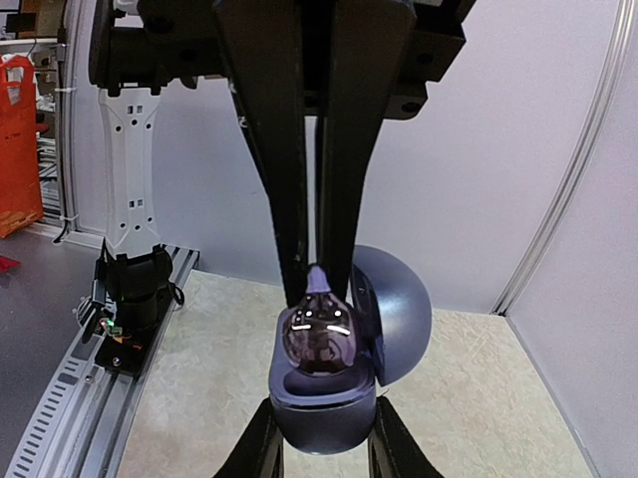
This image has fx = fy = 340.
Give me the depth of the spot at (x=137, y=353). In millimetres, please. around 400mm
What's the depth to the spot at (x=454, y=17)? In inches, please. around 3.5in
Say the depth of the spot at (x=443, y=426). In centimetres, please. around 42.6cm
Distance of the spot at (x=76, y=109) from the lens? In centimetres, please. around 48.8cm
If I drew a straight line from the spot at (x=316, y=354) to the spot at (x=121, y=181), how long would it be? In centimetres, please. around 33.9cm
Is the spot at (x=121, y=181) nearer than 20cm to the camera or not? nope
